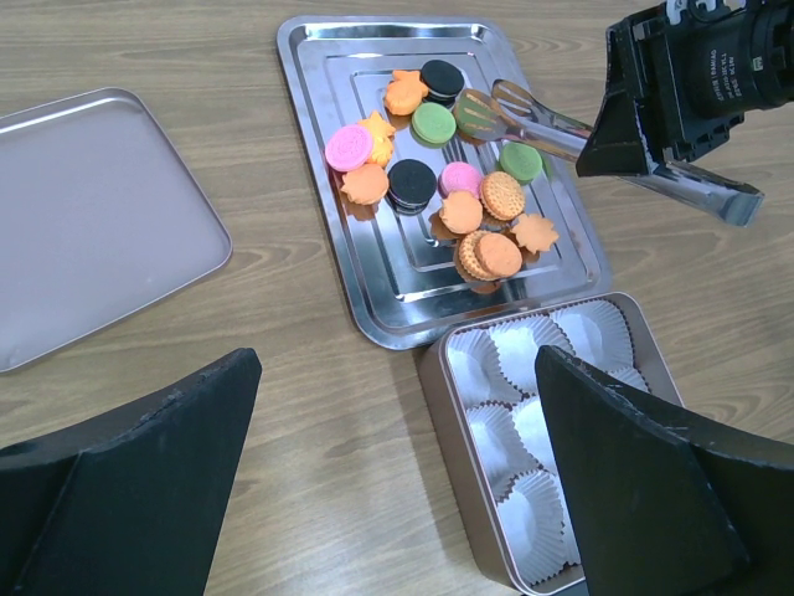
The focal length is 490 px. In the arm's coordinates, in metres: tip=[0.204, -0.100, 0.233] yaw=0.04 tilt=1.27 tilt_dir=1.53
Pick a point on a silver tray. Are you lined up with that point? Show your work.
Silver tray: pixel (406, 291)
Where the gripper would land if lowered straight down: (322, 439)
Error right in the image ≈ 0.064 m
Error up in the image ≈ 0.124 m
Image right, in the arm's axes = (cos(yaw), sin(yaw)) = (cos(0.04), sin(0.04)) = (0.999, 0.040)
Image up, in the arm's axes = (-sin(yaw), cos(yaw)) = (-0.040, 0.999)
Move = error right · image right + error up · image up = 0.064 · (0.999, 0.040) + 0.124 · (-0.040, 0.999) = (0.059, 0.126) m
Goal = tip + move = (0.204, -0.100) + (0.059, 0.126) = (0.263, 0.026) m
Length of the move = √(0.059² + 0.126²) = 0.139 m
Lined up (within 0.02 m)? 0.139 ≥ 0.02, so no
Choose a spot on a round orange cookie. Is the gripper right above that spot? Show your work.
Round orange cookie: pixel (503, 193)
Where the gripper would land if lowered straight down: (322, 439)
Error right in the image ≈ 0.156 m
Error up in the image ≈ 0.228 m
Image right, in the arm's axes = (cos(yaw), sin(yaw)) = (cos(0.04), sin(0.04)) = (0.999, 0.040)
Image up, in the arm's axes = (-sin(yaw), cos(yaw)) = (-0.040, 0.999)
Move = error right · image right + error up · image up = 0.156 · (0.999, 0.040) + 0.228 · (-0.040, 0.999) = (0.147, 0.234) m
Goal = tip + move = (0.204, -0.100) + (0.147, 0.234) = (0.351, 0.134) m
Length of the move = √(0.147² + 0.234²) = 0.276 m
Lined up (within 0.02 m)? 0.276 ≥ 0.02, so no
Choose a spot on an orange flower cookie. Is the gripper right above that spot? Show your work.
Orange flower cookie: pixel (406, 92)
Where the gripper would land if lowered straight down: (322, 439)
Error right in the image ≈ 0.061 m
Error up in the image ≈ 0.326 m
Image right, in the arm's axes = (cos(yaw), sin(yaw)) = (cos(0.04), sin(0.04)) = (0.999, 0.040)
Image up, in the arm's axes = (-sin(yaw), cos(yaw)) = (-0.040, 0.999)
Move = error right · image right + error up · image up = 0.061 · (0.999, 0.040) + 0.326 · (-0.040, 0.999) = (0.048, 0.328) m
Goal = tip + move = (0.204, -0.100) + (0.048, 0.328) = (0.252, 0.228) m
Length of the move = √(0.048² + 0.328²) = 0.331 m
Lined up (within 0.02 m)? 0.331 ≥ 0.02, so no
